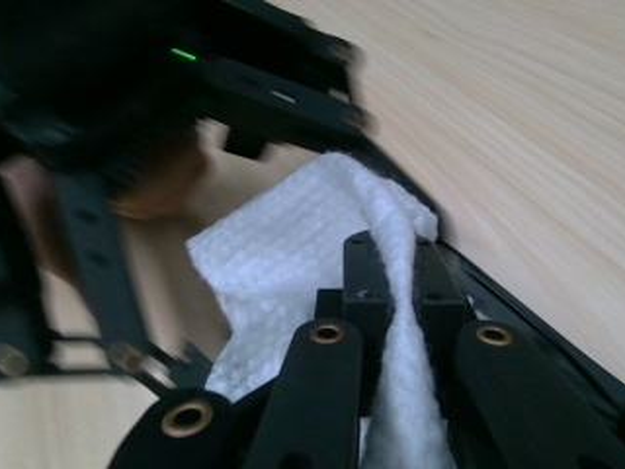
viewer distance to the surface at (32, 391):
0.169 m.
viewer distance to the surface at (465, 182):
0.187 m.
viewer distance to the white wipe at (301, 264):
0.093 m.
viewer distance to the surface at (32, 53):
0.097 m.
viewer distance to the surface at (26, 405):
0.166 m.
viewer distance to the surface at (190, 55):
0.117 m.
